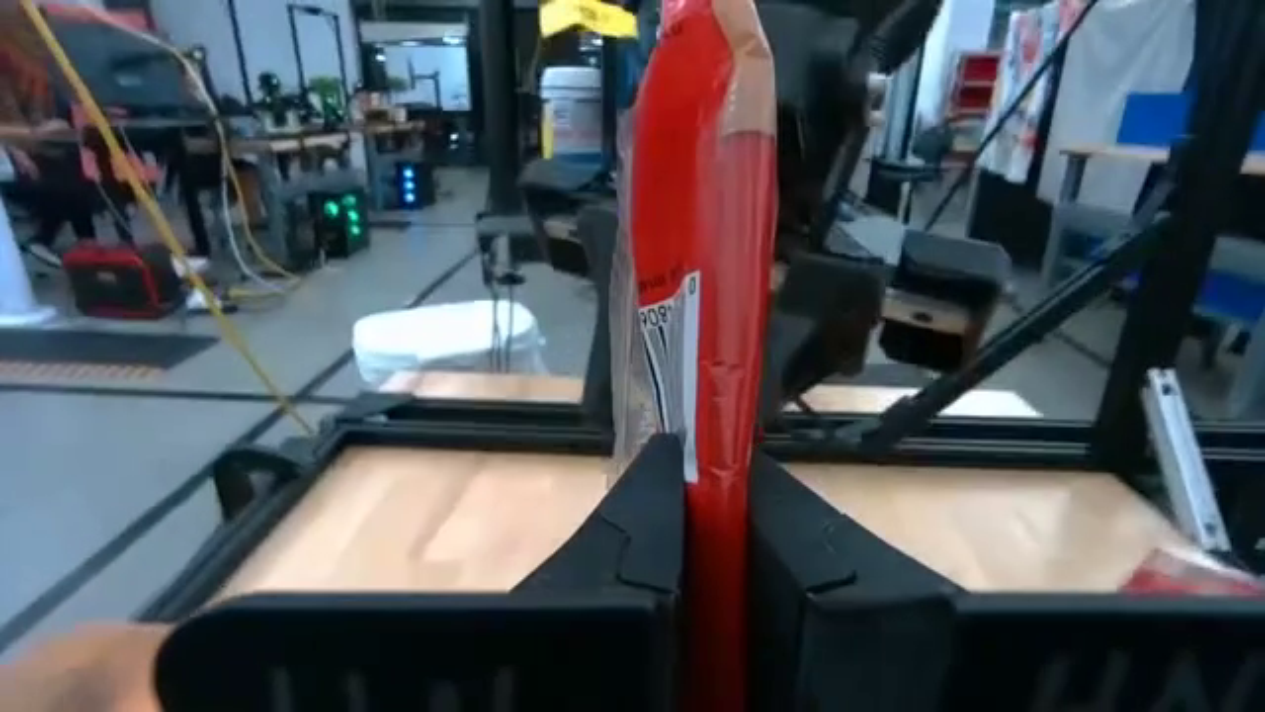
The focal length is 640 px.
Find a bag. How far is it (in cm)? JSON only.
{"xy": [125, 279], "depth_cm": 331.2}
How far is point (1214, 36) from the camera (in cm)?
46.4
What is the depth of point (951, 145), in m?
4.72
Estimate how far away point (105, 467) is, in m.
2.12
